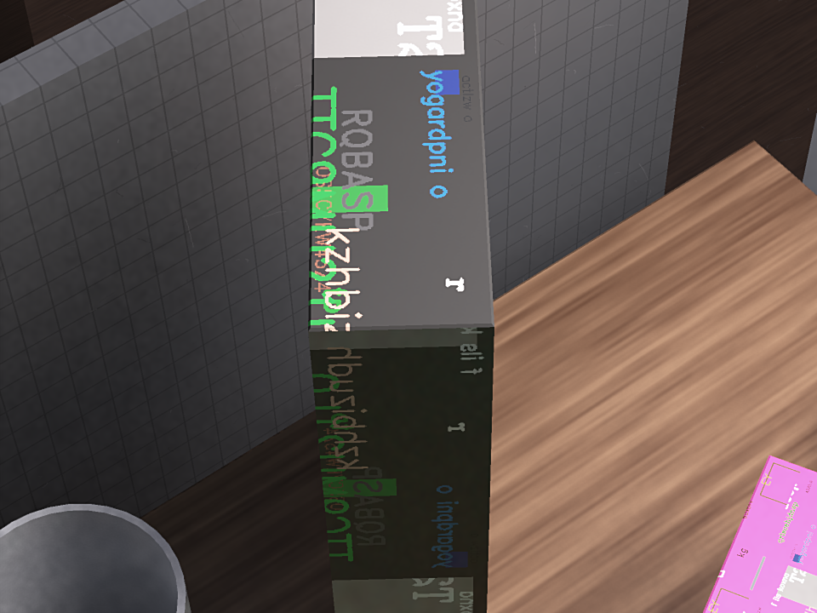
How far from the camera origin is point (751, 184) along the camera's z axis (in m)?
1.033

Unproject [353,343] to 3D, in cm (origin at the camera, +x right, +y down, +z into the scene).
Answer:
(-1.6, 1.1, 60.7)

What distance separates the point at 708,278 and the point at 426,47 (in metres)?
0.364

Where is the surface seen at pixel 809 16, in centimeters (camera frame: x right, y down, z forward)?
(44.9, -32.4, 230.7)

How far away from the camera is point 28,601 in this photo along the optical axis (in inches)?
33.09

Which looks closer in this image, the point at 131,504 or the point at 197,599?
the point at 197,599

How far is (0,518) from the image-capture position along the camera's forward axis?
980 millimetres

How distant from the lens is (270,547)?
2.992ft

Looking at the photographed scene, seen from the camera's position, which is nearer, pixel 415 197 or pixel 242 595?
pixel 415 197

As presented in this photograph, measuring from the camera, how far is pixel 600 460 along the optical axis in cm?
93.6

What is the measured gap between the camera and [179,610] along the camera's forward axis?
77.6 centimetres

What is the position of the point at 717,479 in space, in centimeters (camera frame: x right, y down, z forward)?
(13.9, 7.8, 92.9)

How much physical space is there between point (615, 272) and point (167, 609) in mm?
291

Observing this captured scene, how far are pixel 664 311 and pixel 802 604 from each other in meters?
0.260

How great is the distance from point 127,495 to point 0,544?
0.779 ft

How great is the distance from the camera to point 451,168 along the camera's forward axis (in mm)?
637

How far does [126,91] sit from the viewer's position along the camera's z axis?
2.739 ft

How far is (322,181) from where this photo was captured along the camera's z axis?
25.00 inches

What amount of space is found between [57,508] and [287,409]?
28.5cm

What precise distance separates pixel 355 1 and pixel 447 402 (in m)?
0.143

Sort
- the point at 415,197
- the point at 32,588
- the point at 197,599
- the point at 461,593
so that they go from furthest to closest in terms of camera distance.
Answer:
the point at 197,599, the point at 32,588, the point at 461,593, the point at 415,197

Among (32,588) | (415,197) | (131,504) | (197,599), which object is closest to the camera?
(415,197)
